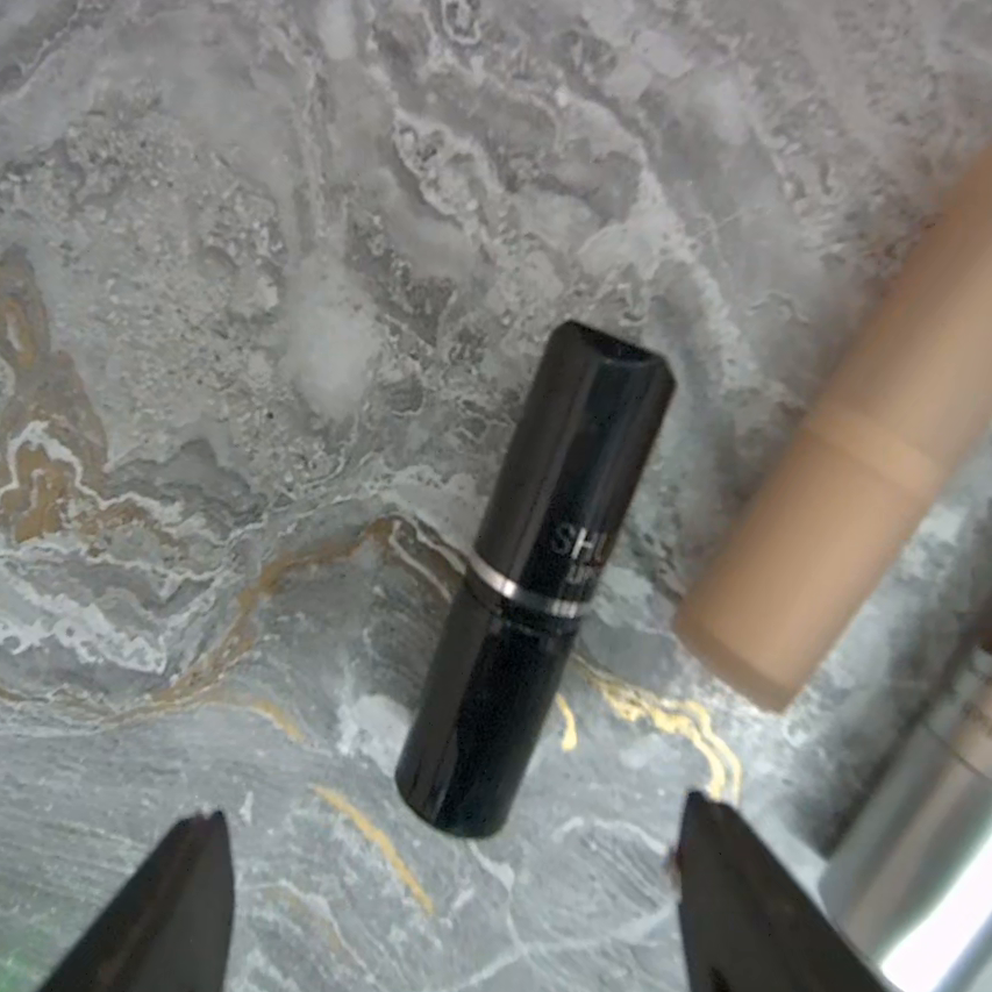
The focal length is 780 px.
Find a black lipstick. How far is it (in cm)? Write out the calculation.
Position in the image: (576, 458)
Opposite edges: (432, 826), (622, 338)
Size in the image = sqrt((622 - 432)**2 + (826 - 338)**2) = 524 px
Physical size ~ 7.5 cm
Depth = focal length * physical size / size in the image = 780 * 7.5 / 524 = 11.2 cm
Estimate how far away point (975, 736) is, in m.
0.113
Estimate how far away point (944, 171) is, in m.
0.116
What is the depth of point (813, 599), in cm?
11.0
